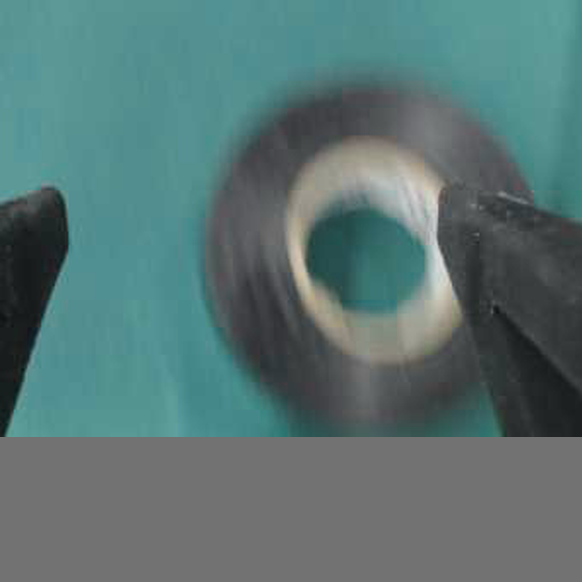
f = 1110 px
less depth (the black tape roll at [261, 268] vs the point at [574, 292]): The point at [574, 292].
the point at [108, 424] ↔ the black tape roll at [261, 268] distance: 4.5 centimeters.
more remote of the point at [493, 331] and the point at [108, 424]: The point at [108, 424].
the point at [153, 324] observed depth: 23.3 centimeters.
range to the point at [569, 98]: 26.0 centimeters.
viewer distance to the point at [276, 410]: 23.3 centimeters.
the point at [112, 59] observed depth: 24.6 centimeters.
